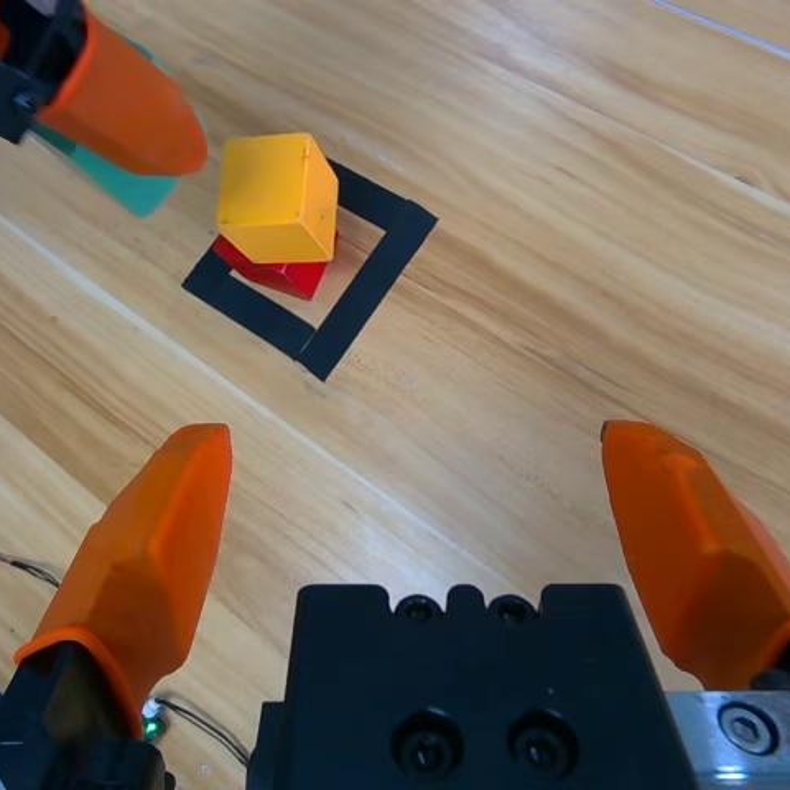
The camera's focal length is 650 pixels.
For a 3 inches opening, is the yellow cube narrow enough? yes
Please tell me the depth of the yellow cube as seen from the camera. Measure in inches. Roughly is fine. 10 inches
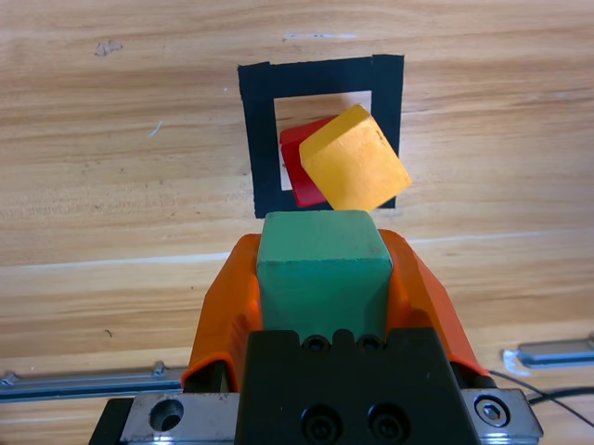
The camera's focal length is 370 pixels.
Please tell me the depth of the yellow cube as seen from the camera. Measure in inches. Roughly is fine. 7 inches
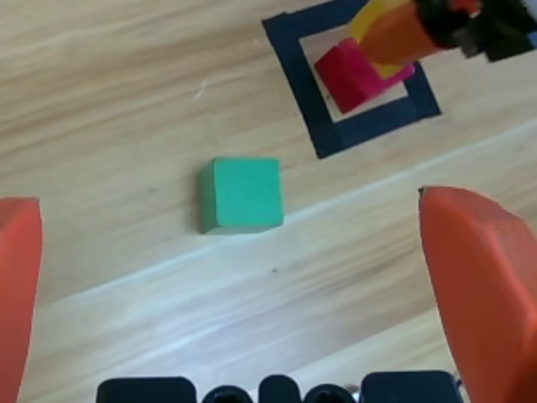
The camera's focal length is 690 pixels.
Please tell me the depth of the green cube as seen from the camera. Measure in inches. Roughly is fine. 16 inches
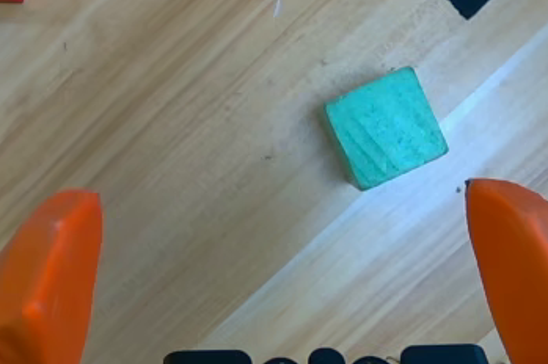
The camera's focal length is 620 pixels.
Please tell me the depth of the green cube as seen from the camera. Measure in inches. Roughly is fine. 10 inches
